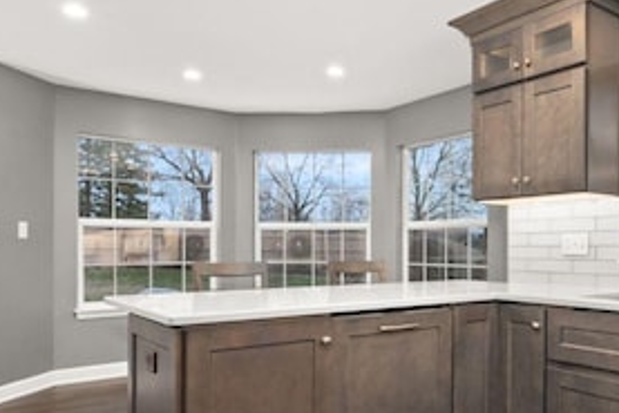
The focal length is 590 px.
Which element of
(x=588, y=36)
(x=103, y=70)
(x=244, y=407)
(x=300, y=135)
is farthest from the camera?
(x=300, y=135)

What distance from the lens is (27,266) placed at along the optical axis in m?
5.25

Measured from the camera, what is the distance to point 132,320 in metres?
2.45

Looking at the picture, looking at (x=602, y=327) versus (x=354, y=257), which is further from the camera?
(x=354, y=257)

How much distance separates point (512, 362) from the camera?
8.56 feet

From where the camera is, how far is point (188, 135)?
6.06 metres

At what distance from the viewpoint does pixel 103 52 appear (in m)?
4.62

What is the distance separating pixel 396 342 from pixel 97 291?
3.96 m

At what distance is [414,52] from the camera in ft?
13.7

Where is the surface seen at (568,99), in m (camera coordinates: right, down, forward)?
(1.35, -0.56, 2.88)

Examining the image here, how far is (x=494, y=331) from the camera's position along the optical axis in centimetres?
269

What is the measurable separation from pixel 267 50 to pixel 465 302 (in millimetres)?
2497

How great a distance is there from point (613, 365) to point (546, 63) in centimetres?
166

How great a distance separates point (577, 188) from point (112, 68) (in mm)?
3682

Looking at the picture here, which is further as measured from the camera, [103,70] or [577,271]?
[103,70]

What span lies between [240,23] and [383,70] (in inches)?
47.8

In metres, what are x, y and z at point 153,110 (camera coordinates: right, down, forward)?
(-1.36, -0.85, 5.95)

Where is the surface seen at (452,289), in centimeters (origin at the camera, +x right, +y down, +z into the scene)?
(78, 45, 304)

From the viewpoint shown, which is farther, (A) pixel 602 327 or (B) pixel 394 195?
(B) pixel 394 195

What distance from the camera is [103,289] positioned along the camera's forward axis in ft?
18.8

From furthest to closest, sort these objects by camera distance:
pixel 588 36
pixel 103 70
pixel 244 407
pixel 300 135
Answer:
pixel 300 135 > pixel 103 70 > pixel 588 36 > pixel 244 407

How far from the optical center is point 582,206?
3.13 meters

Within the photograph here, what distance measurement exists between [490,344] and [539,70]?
1.50 metres
